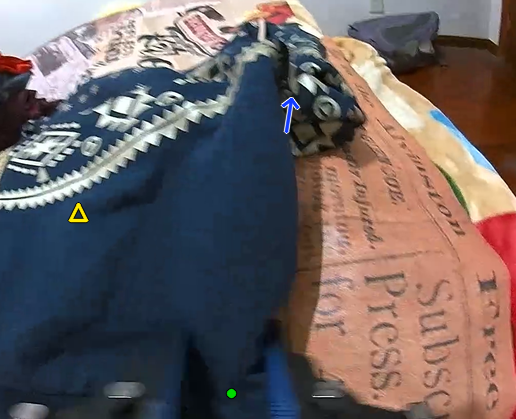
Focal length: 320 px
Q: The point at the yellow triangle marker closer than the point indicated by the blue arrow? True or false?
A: true
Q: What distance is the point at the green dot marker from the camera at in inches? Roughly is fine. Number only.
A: 4
